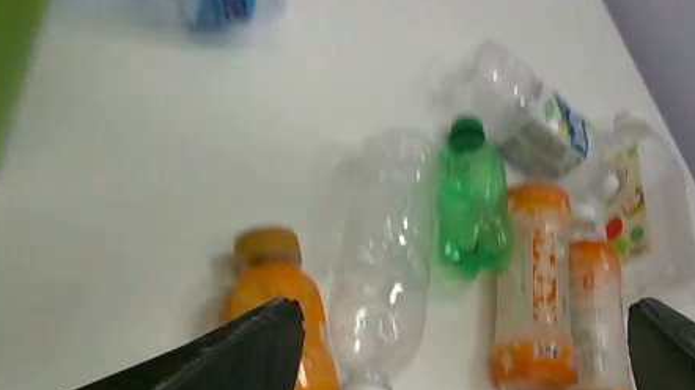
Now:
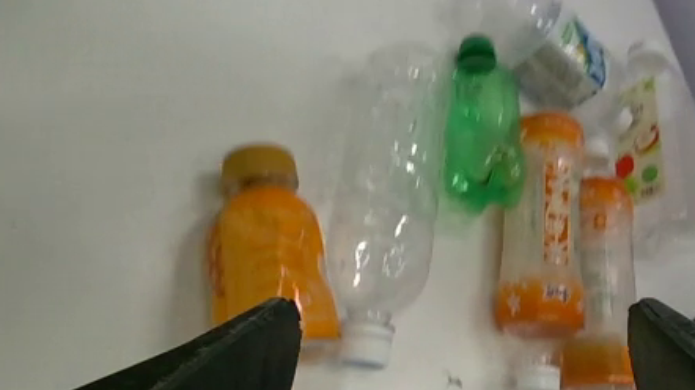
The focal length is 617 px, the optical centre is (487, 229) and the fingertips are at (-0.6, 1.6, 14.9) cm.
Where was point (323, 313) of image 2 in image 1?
[323, 375]
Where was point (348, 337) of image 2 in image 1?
out of view
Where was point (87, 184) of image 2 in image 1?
[116, 267]
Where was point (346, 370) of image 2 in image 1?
out of view
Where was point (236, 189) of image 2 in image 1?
[246, 267]
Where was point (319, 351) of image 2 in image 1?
out of view
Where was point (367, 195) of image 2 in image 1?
[365, 267]
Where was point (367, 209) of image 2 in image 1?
[365, 280]
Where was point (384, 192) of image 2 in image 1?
[380, 264]
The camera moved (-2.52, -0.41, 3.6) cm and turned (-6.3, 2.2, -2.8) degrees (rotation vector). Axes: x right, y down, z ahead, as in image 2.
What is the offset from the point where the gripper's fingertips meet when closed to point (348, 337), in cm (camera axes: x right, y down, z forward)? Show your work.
Match in image 1: out of view, so can't triangulate
Estimated depth ≈ 34.6 cm
Right of the camera = (x − centre x) × depth / focal length = (348 − 487) × 34.6 / 617 = -7.8 cm
Down from the camera = (y − centre y) × depth / focal length = (337 − 229) × 34.6 / 617 = 6.1 cm
Offset = (right, down, depth) − fingertips = (-7.8, 6.1, 34.6) − (-0.6, 1.6, 14.9) = (-7.2, 4.5, 19.7) cm
Between the fingers? no
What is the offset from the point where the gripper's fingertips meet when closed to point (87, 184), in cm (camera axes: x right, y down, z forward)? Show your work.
Match in image 1: (116, 267)
Lens distortion: small
With the camera's turn undone = (116, 267) rotated by (6.3, -2.2, 2.8) degrees = (83, 180)
Disparity in x = 83 − 87 = -4 px, too small to triangulate
Estimated depth ≈ 30.6 cm
Right of the camera ≈ -20.1 cm
Down from the camera ≈ -2.2 cm
Offset = (right, down, depth) − fingertips = (-20.1, -2.2, 30.6) − (-0.6, 1.6, 14.9) = (-19.5, -3.8, 15.7) cm
Between the fingers? no
